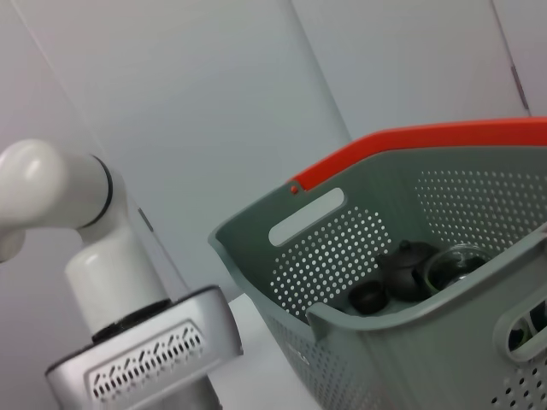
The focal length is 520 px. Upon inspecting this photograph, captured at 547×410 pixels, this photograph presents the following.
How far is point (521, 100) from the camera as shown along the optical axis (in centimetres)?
51.0

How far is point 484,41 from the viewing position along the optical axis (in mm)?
509

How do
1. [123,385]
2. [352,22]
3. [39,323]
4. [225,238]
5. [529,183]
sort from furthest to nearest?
[39,323], [352,22], [225,238], [529,183], [123,385]

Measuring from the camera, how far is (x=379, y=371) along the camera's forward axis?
296mm

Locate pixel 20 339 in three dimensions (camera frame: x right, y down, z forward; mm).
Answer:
(-387, 198, 783)

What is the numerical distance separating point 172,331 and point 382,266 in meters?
0.350

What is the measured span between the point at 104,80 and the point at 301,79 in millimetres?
302

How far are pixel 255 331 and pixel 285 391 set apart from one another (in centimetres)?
14.8

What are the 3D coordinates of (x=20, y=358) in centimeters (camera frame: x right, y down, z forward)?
(-39.0, 22.8, 78.8)

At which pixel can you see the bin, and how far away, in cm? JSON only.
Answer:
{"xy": [342, 257], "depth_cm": 62.1}

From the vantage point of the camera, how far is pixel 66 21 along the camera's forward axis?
0.716 m

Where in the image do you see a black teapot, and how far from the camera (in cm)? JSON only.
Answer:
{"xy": [408, 257], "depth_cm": 58.5}

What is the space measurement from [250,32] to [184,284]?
415mm

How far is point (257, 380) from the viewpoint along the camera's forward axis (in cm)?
61.1

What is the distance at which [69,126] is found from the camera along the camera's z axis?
2.457 ft

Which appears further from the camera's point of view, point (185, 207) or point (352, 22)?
point (185, 207)

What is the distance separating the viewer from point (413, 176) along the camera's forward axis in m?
0.585

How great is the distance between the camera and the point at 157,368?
31.2 centimetres

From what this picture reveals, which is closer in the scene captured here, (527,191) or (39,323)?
(527,191)
